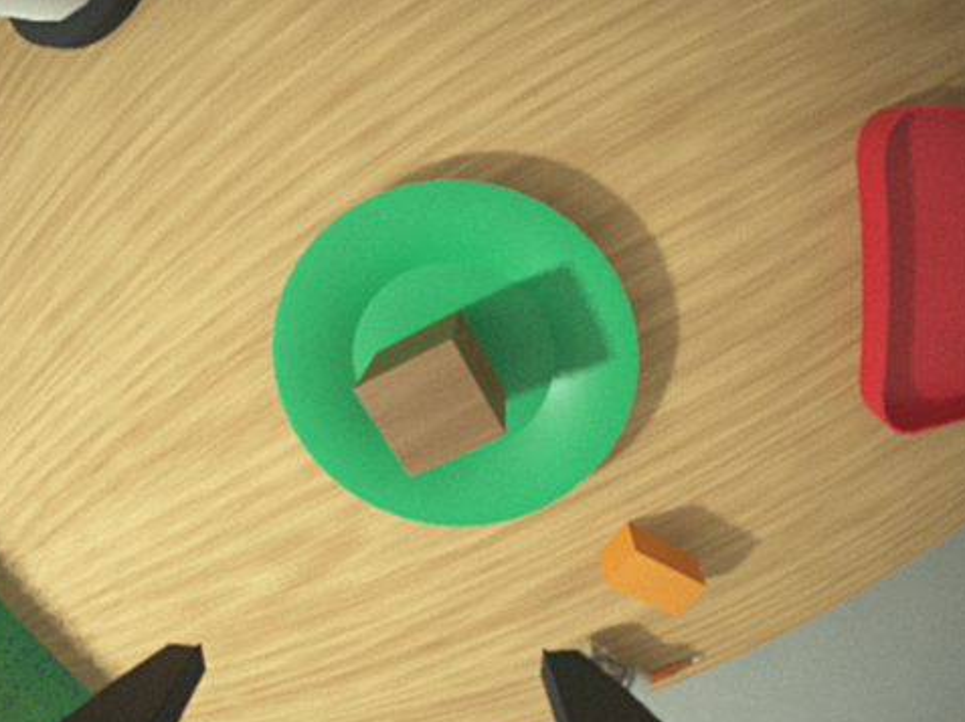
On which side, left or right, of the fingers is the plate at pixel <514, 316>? Right.
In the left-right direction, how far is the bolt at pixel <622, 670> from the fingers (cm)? Right 12.8 cm.
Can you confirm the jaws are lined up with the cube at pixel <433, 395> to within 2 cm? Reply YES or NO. NO.
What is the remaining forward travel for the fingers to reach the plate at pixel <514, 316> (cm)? 15.2 cm.
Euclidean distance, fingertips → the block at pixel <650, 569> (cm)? 20.1 cm.
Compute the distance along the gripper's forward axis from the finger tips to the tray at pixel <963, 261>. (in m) 0.109 m.
